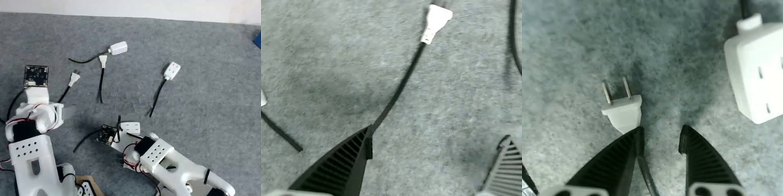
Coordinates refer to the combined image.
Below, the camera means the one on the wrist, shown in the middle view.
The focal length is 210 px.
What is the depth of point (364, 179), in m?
0.211
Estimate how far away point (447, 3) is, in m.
0.226
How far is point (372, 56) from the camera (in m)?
0.231
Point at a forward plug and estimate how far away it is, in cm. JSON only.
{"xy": [436, 18], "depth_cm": 21.3}
